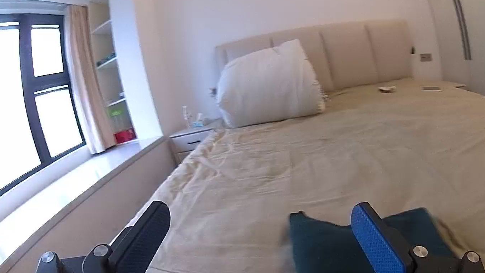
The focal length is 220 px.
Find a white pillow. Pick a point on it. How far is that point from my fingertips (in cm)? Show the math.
Where the fingertips would meet: pixel (260, 204), depth ≈ 13.1 cm
White pillow: pixel (267, 88), depth ≈ 123.8 cm
Ahead = object depth - fingertip depth = 123.8 - 13.1 = 110.7 cm
Right of the fingertips ≈ 3.6 cm
Down from the fingertips ≈ -35.7 cm
Total distance = √(ahead² + right² + down²) = √(110.7² + 3.6² + (-35.7)²) = 116.4 cm
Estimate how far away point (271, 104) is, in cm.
125.5
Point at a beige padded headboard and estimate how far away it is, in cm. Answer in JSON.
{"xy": [356, 49], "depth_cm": 182.8}
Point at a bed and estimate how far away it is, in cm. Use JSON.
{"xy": [338, 153], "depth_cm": 68.6}
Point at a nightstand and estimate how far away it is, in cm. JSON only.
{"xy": [192, 138], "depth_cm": 202.5}
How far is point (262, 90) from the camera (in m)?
1.243
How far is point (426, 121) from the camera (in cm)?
75.7
